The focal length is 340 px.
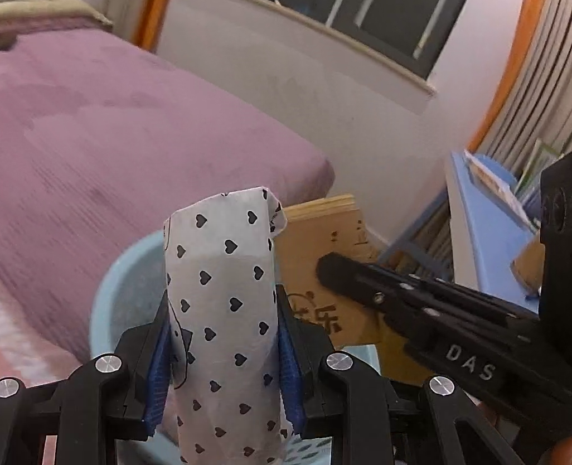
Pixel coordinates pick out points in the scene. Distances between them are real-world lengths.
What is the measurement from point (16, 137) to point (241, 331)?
73.2 centimetres

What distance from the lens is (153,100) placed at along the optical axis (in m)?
0.915

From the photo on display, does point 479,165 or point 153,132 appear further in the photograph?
point 479,165

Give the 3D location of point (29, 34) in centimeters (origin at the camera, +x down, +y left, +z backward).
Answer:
(-84.9, 105.6, -97.3)

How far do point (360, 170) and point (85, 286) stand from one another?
5.211ft

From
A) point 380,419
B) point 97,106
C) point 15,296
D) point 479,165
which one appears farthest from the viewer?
point 479,165

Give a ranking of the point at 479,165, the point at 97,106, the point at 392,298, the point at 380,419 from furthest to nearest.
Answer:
the point at 479,165 → the point at 97,106 → the point at 392,298 → the point at 380,419

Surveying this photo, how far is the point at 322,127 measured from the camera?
1768 mm

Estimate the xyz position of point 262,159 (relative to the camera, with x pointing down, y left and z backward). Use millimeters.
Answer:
(-198, 62, -914)

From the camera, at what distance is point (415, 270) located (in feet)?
5.801

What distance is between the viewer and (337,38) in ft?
5.048

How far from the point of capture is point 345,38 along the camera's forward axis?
1522 millimetres

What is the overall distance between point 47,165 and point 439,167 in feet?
5.417

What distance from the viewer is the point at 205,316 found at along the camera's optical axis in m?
0.088

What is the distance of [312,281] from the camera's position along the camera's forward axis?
0.160 meters

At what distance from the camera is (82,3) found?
120.3 centimetres

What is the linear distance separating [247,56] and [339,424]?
1978mm

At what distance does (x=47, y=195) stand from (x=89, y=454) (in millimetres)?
573

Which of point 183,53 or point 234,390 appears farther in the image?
point 183,53

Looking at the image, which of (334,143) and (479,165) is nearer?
(479,165)

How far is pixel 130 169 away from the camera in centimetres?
63.0

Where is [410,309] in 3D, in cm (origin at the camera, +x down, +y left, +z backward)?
(2.7, -4.6, -11.6)

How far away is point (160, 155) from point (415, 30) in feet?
4.844
